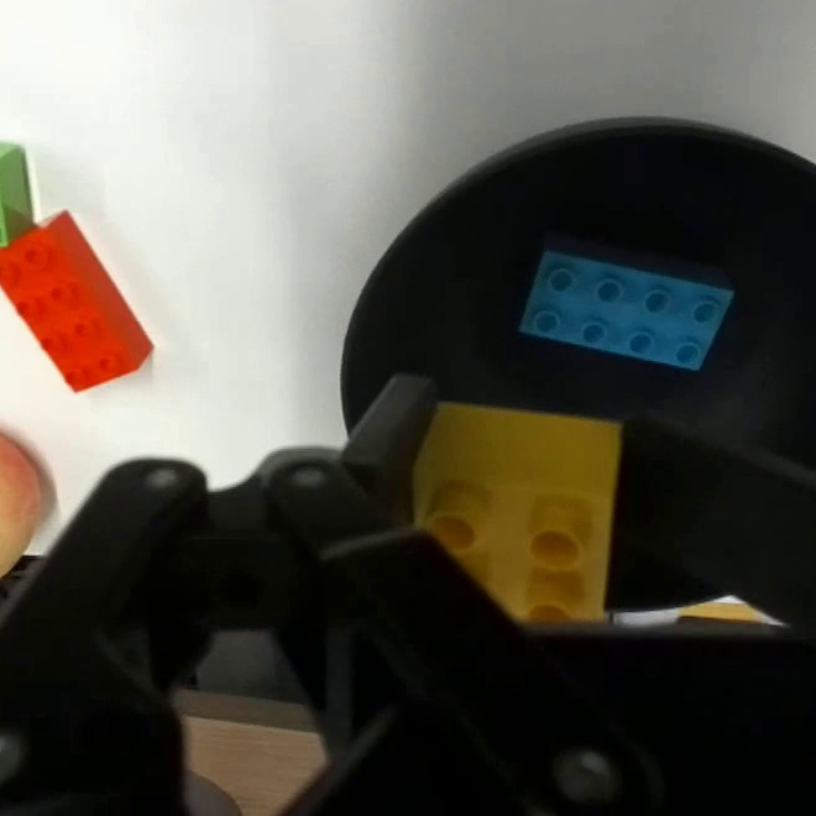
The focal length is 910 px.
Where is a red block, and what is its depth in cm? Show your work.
Position in the image: (73, 303)
Edges: (23, 234), (116, 378)
Apparent span = sqrt((116 - 23)^2 + (378 - 234)^2) = 171 px
Physical span: about 6.4 cm
Distance = focal length * physical span / apparent span = 910 * 6.4 / 171 = 34.1 cm
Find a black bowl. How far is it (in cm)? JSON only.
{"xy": [409, 296], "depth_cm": 30.4}
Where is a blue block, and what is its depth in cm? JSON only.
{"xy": [626, 308], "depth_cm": 29.6}
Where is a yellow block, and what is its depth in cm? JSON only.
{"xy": [527, 507], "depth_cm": 14.4}
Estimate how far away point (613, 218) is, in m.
0.300
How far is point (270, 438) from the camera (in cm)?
38.5
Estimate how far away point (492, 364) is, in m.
0.340
